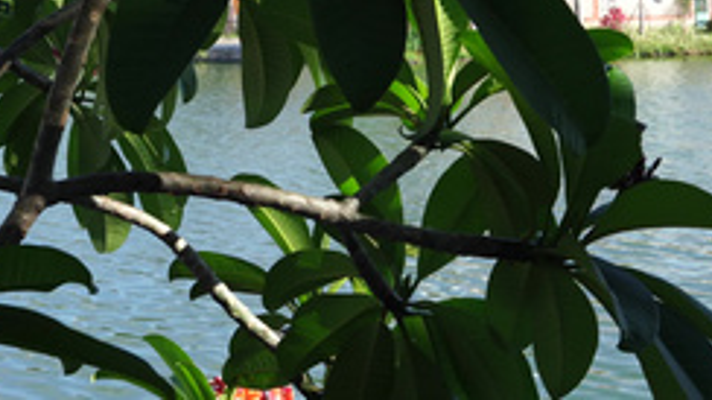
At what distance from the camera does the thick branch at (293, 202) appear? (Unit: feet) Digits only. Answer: 7.2
